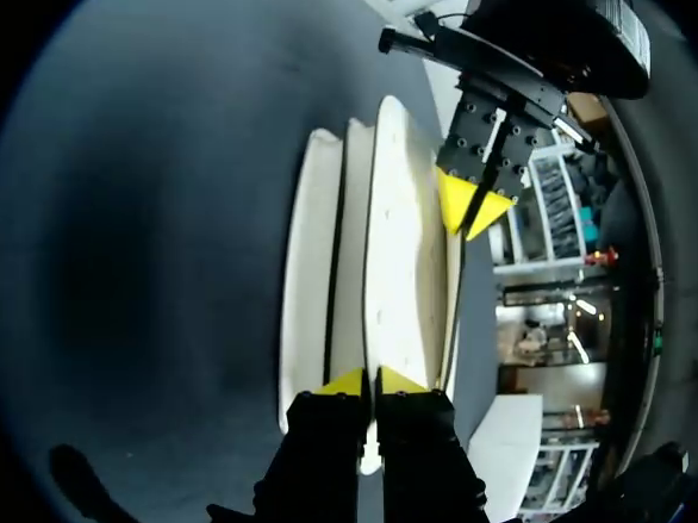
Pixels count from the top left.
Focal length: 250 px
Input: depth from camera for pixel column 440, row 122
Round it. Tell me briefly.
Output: Roughly 16 inches from the viewpoint.
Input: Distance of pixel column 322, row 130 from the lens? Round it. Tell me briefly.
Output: Depth: 7 inches.
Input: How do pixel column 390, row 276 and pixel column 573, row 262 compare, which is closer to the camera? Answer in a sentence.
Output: Pixel column 390, row 276 is closest.
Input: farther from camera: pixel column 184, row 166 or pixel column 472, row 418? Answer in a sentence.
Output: I think pixel column 472, row 418.
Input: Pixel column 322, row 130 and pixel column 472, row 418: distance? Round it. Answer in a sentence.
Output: My estimate is 20 inches.
